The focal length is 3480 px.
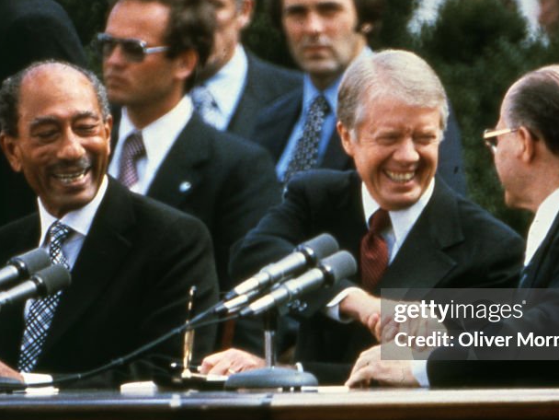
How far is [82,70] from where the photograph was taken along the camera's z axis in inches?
393

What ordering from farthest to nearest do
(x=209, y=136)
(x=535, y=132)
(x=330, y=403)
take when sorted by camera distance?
1. (x=209, y=136)
2. (x=535, y=132)
3. (x=330, y=403)

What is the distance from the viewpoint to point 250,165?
10.6m

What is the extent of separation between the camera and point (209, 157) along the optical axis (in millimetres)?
10634

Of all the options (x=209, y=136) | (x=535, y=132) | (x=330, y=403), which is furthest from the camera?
(x=209, y=136)

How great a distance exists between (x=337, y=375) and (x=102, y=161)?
140cm

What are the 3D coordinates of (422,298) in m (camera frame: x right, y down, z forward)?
(0.36, 0.22, 8.70)

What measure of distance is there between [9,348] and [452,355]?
5.76ft

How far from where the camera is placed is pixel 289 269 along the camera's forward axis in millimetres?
7598

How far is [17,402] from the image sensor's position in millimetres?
7142

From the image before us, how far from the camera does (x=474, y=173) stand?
9.99 meters

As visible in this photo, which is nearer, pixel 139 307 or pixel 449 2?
pixel 139 307

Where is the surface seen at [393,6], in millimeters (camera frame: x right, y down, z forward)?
(382, -676, 11601)

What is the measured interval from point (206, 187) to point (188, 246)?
105 cm

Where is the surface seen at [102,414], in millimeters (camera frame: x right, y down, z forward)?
(-355, 408, 6977)

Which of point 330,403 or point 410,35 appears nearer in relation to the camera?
point 330,403

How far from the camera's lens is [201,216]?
10407mm

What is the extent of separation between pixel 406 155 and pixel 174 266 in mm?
732

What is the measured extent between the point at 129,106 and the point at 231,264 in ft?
5.19

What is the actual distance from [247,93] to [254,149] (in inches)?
32.4

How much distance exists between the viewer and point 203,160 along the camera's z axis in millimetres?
10626

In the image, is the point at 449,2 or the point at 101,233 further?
the point at 449,2

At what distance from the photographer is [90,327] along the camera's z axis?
913cm
